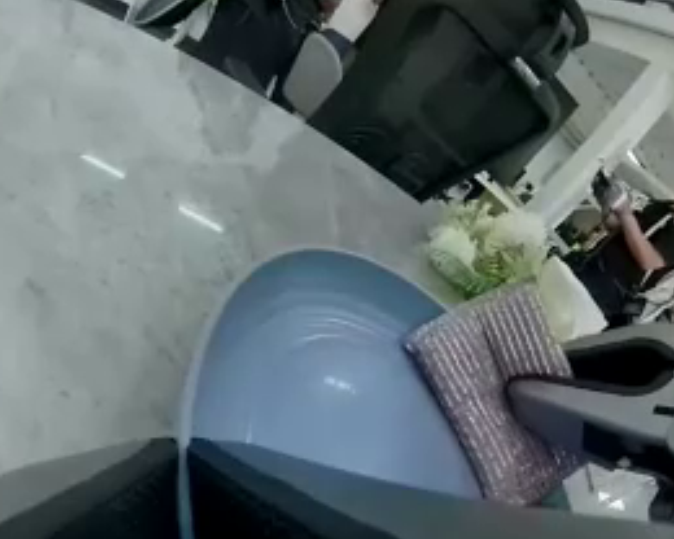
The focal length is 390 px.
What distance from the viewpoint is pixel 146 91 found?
28.7 cm

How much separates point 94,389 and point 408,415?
0.169m

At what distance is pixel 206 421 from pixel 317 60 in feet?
4.659

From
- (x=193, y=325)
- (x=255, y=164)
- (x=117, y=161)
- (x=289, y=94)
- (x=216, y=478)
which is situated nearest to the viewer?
(x=216, y=478)

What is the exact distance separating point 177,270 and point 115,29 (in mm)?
365

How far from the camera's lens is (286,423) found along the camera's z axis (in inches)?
6.41

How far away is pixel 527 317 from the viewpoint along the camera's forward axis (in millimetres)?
245

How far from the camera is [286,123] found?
46.0cm

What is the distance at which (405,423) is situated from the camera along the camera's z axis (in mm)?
219

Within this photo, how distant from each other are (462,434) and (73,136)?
295 mm

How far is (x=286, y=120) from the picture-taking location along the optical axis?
18.44 inches

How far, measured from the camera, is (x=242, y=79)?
0.869 m

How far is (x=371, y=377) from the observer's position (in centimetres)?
22.3

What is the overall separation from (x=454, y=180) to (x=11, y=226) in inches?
37.93

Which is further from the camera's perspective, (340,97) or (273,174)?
(340,97)

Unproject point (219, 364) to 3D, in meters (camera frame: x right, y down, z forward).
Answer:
(-0.043, 0.037, 0.143)

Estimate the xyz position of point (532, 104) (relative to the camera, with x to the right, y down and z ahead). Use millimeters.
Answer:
(412, -317, 790)

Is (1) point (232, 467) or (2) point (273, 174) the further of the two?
(2) point (273, 174)

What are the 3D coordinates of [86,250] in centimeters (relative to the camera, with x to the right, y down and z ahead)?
(-10.6, -0.8, 14.4)

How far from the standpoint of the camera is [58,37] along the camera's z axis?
0.257 meters

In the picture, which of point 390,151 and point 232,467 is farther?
point 390,151

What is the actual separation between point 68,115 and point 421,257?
0.354 metres

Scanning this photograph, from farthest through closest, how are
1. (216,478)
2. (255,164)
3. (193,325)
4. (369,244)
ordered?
(369,244), (255,164), (193,325), (216,478)
